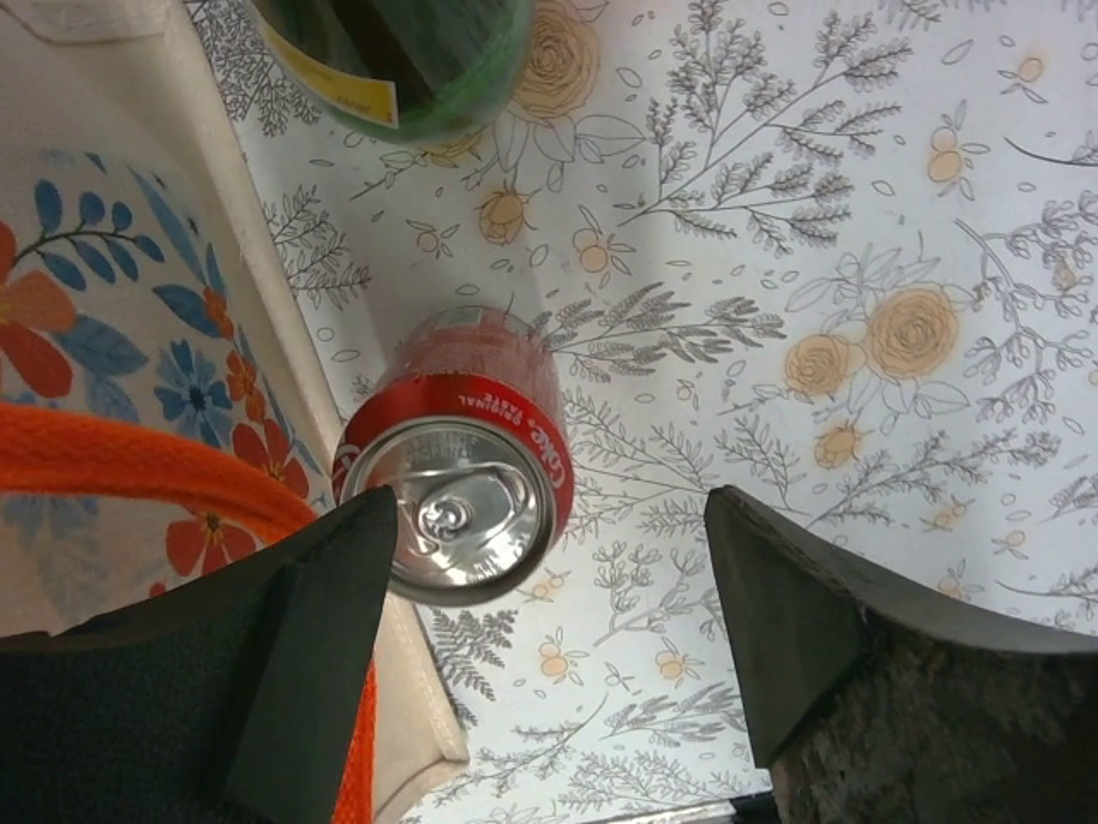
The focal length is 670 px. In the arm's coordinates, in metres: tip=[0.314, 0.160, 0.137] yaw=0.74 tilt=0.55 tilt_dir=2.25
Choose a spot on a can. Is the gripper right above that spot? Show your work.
Can: at (458, 428)
Going straight down, the gripper lands at: (549, 468)
Gap right in the image ≈ -0.022 m
Gap up in the image ≈ 0.011 m
Image right, in the arm's axes = (cos(yaw), sin(yaw)) = (cos(0.74), sin(0.74)) = (0.738, 0.674)
Image up, in the arm's axes = (-sin(yaw), cos(yaw)) = (-0.674, 0.738)
Move = gap right × image right + gap up × image up = -0.022 × (0.738, 0.674) + 0.011 × (-0.674, 0.738) = (-0.024, -0.007) m
New position = tip + move = (0.314, 0.160) + (-0.024, -0.007) = (0.290, 0.153) m
Length of the move = √((-0.024)² + (-0.007)²) = 0.025 m
Lined up (within 0.02 m)? 0.025 ≥ 0.02, so no
